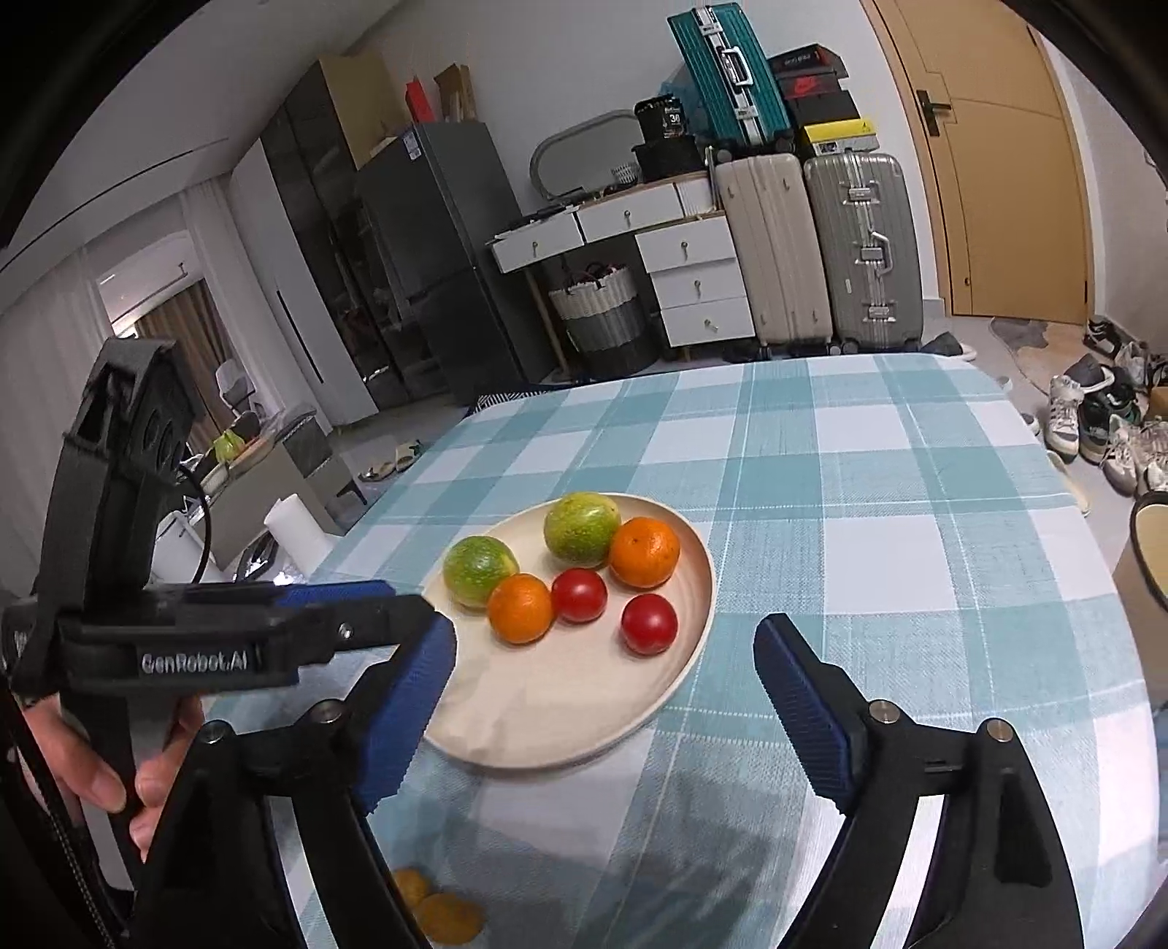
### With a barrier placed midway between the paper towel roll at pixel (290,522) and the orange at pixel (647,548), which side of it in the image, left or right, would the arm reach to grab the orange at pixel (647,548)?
Right

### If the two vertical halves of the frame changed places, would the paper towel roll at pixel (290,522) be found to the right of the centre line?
Yes

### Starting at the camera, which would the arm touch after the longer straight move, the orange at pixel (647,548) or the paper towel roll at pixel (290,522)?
The paper towel roll

